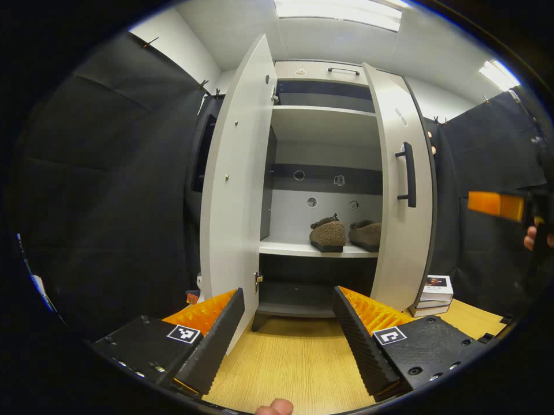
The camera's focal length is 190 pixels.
Operator: does the spot at pixel <354, 122> sit closer to the lens than the spot at pixel <360, 285> does
1. Yes
2. No
Robot: 1
Operator: Measure the straight-line distance from the spot at pixel <360, 285> to the spot at pixel <274, 163>.
1. 65.6 cm
2. 109.9 cm
Robot: 1
Operator: How far back from the lens is the spot at pixel <266, 233>?
1. 68.8 cm
2. 109.4 cm
Robot: 1
Operator: What's the additional depth of the spot at pixel <274, 163> compared with the spot at pixel <434, 181>?
1. 247.0 cm
2. 68.9 cm
3. 130.5 cm
4. 36.4 cm
Robot: 4
Operator: Please tell me the depth of the spot at pixel <405, 194> as seen from the camera.
1. 172.2 cm
2. 56.0 cm
3. 31.9 cm
4. 98.2 cm
Robot: 3
Operator: Give the 3D distance separating the spot at pixel <434, 181> and the spot at pixel <354, 122>.
1. 73.1 cm
2. 34.0 cm
Robot: 2
Operator: I want to know how far the spot at pixel <215, 189> is from the camera.
1. 37.4 cm
2. 8.8 cm
3. 23.1 cm
4. 14.2 cm
Robot: 3
